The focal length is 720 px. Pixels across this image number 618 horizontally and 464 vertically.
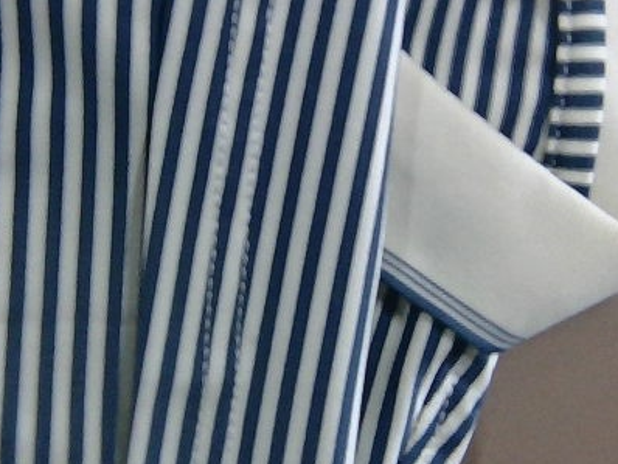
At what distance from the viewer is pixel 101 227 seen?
138mm

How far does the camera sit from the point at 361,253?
140 mm

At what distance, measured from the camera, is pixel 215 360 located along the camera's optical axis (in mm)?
140

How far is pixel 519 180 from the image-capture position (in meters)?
0.150

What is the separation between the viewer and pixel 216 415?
0.141 metres

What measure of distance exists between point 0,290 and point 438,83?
0.097 meters

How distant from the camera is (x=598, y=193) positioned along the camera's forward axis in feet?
0.516

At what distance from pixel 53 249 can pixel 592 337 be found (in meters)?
0.123

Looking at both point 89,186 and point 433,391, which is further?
point 433,391

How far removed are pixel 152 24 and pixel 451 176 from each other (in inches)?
2.65

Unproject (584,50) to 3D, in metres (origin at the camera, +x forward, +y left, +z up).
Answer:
(0.152, -0.058, 0.038)

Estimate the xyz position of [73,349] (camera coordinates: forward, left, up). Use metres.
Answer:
(0.140, 0.046, -0.023)

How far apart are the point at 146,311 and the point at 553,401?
97 millimetres

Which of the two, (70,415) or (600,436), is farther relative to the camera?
(600,436)

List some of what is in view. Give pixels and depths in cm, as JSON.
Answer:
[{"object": "collar", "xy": [524, 213], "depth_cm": 15.1}]

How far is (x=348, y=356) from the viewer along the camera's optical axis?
5.57 inches

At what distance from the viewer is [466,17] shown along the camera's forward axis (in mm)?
154
